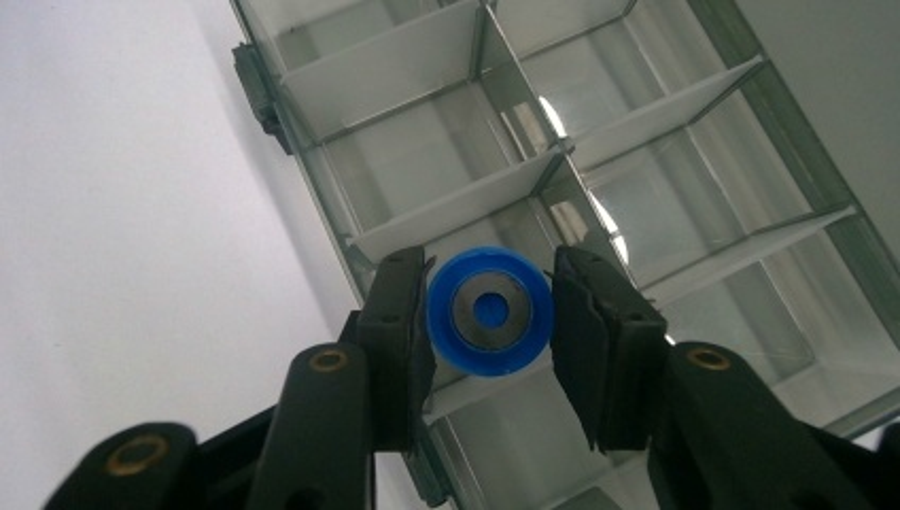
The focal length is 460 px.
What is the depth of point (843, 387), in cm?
15.4
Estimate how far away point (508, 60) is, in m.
0.13
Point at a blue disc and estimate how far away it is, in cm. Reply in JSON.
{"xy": [489, 313], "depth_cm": 9.2}
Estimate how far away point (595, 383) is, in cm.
7.4
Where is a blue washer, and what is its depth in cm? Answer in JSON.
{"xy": [489, 260], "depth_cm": 9.2}
